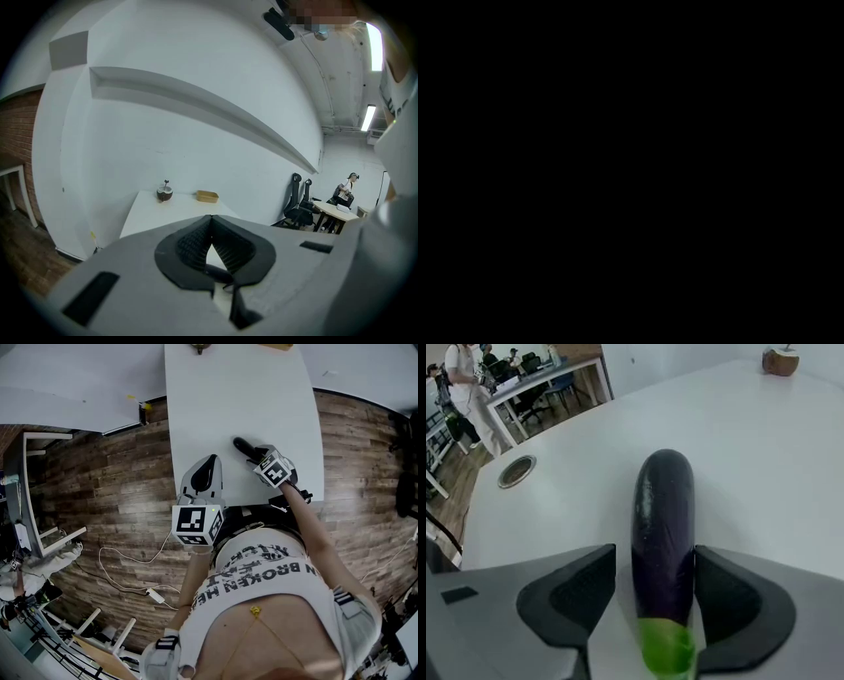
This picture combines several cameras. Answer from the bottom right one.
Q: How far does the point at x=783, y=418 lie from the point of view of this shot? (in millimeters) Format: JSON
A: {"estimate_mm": 166}
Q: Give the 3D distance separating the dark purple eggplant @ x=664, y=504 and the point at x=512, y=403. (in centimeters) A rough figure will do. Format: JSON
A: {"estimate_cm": 321}
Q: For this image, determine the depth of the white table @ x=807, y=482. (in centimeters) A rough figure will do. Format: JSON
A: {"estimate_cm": 11}
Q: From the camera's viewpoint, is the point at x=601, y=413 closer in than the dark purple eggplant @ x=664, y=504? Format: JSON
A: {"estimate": false}
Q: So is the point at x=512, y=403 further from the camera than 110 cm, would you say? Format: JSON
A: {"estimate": true}
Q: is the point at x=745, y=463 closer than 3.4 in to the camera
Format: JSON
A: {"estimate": false}
